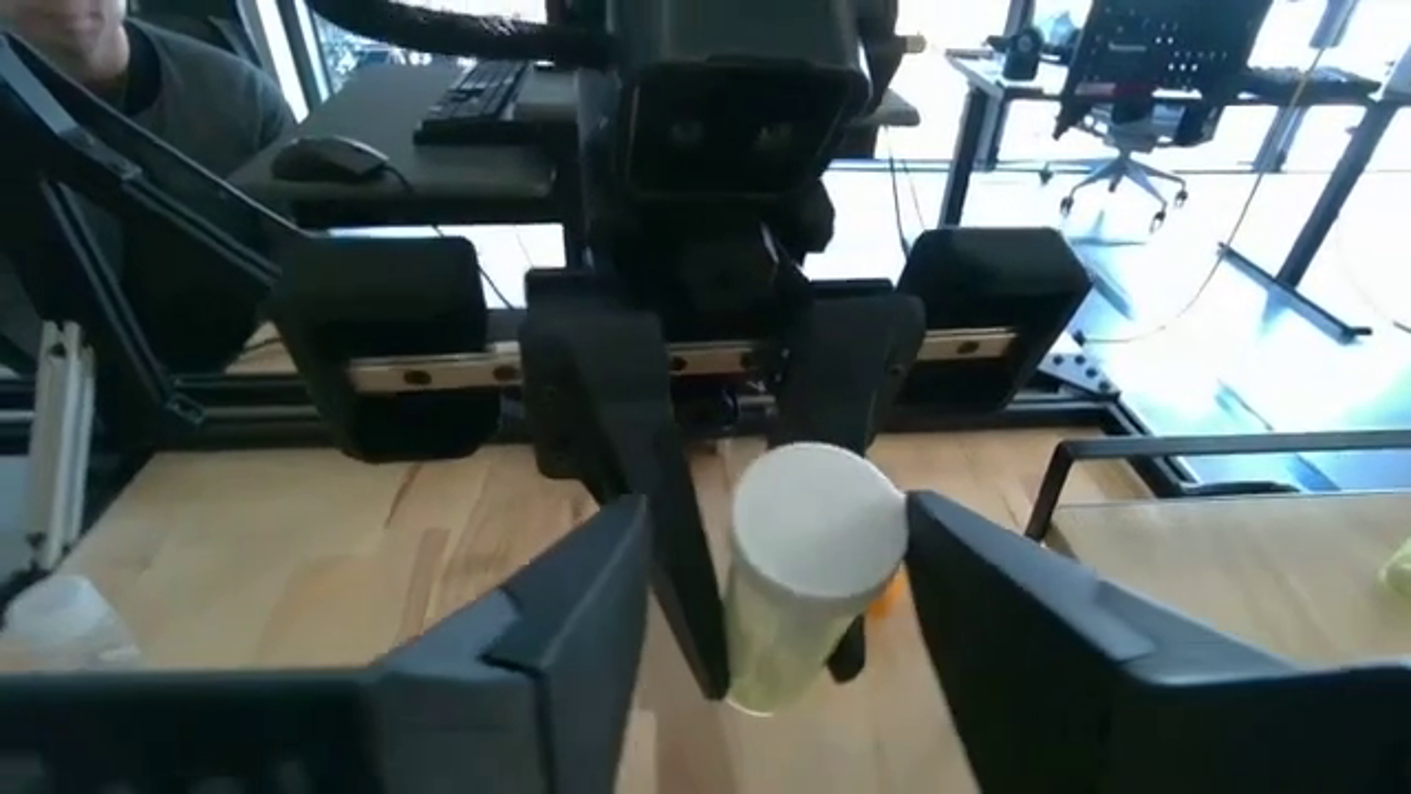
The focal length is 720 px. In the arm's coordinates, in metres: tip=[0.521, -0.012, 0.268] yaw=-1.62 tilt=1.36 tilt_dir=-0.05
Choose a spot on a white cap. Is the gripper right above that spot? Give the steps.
White cap: at (816, 526)
Spot straight below the gripper: (788, 520)
Error right in the image ≈ 0.004 m
Error up in the image ≈ -0.005 m
Image right, in the arm's axes = (cos(yaw), sin(yaw)) = (cos(-1.62), sin(-1.62)) = (-0.049, -0.999)
Image up, in the arm's axes = (-sin(yaw), cos(yaw)) = (0.999, -0.049)
Move = error right · image right + error up · image up = 0.004 · (-0.049, -0.999) + (-0.005) · (0.999, -0.049) = (-0.005, -0.004) m
New position = tip + move = (0.521, -0.012) + (-0.005, -0.004) = (0.516, -0.016) m
Distance to move = √((-0.005)² + (-0.004)²) = 0.006 m
Lined up (within 0.02 m)? 0.006 < 0.02, so yes
